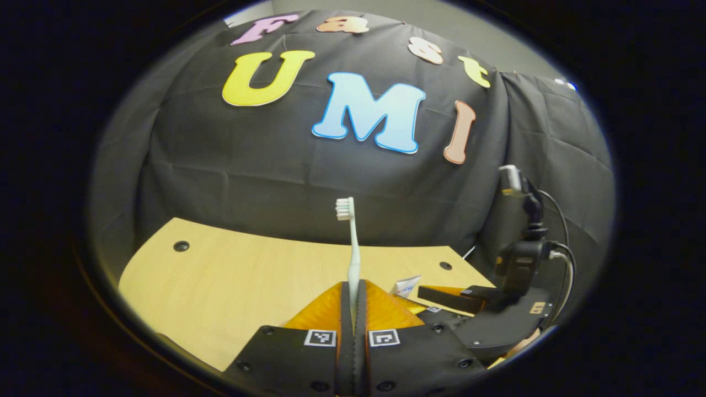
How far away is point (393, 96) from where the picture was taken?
0.604 metres

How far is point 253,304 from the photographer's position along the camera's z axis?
29.1 centimetres

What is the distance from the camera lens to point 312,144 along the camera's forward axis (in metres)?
0.623

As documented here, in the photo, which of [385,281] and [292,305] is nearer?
[292,305]

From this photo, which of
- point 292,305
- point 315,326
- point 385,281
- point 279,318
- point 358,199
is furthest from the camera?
point 358,199

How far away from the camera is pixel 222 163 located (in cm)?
55.2

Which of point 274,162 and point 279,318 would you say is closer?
point 279,318

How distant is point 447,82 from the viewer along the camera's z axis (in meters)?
0.595

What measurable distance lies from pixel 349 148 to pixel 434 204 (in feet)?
1.695

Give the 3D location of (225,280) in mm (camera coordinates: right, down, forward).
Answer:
(-328, 225, 323)

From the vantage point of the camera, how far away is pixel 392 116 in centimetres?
63.7

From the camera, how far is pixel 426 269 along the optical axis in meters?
0.586

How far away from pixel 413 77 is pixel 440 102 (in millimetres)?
188

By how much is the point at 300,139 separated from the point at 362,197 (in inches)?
14.39

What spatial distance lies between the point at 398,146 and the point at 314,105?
0.392m

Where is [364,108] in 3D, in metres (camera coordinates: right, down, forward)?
(0.048, -0.430, 0.609)

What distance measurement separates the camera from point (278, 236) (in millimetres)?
725

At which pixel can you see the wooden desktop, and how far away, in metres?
[232, 275], 0.351 metres

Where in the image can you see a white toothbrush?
(353, 247)
